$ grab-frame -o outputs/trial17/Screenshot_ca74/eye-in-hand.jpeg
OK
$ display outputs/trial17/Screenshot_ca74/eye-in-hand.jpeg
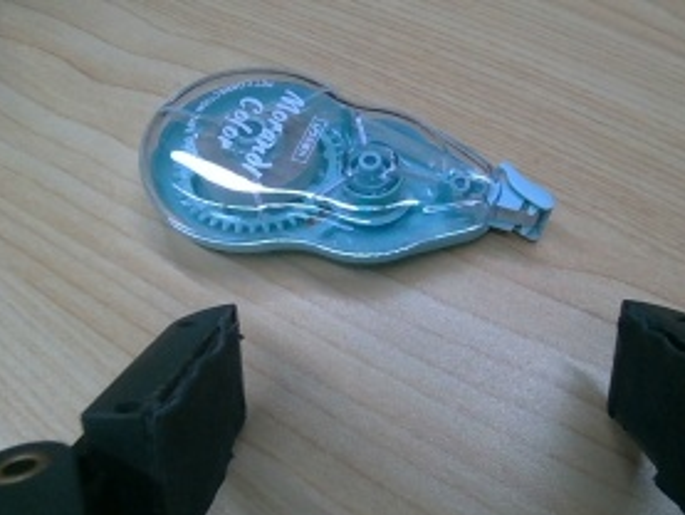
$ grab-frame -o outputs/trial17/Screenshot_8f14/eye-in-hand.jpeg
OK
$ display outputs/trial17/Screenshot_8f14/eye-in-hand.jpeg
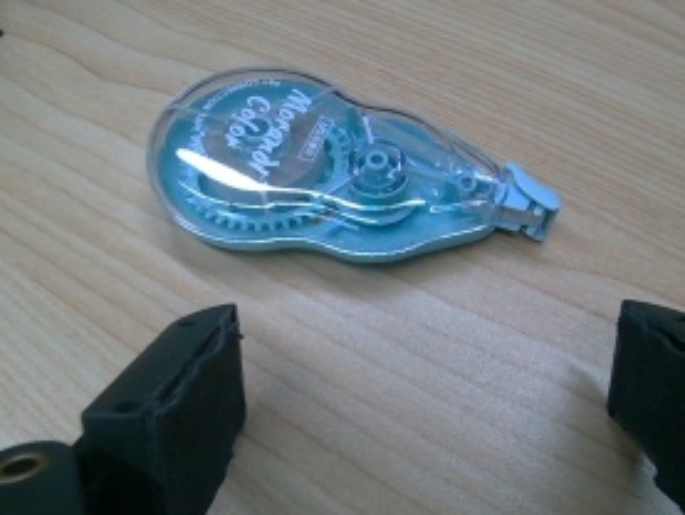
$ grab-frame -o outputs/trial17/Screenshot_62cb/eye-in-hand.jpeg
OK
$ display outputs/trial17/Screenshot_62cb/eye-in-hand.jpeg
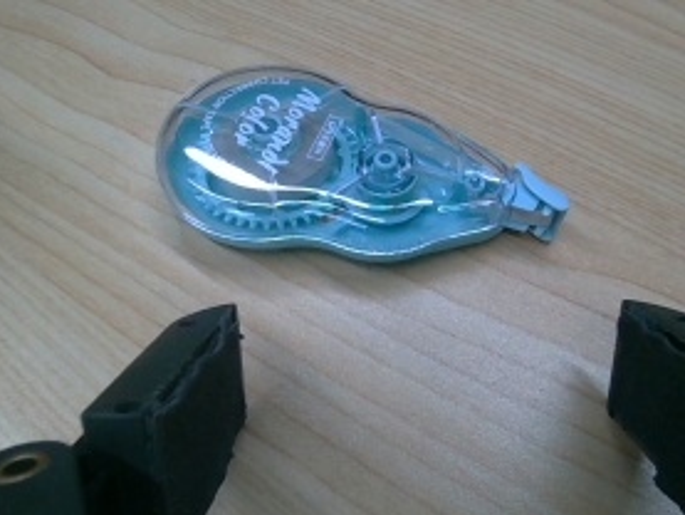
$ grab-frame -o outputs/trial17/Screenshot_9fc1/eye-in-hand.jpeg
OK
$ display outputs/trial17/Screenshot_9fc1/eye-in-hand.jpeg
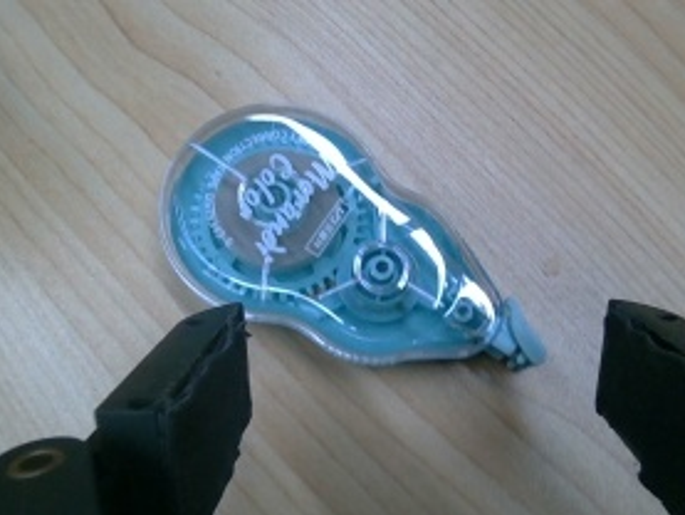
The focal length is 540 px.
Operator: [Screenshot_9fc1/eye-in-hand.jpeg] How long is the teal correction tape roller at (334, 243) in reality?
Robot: roughly 7.5 centimeters
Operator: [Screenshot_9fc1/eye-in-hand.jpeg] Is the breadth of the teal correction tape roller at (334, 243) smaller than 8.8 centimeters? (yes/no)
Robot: yes
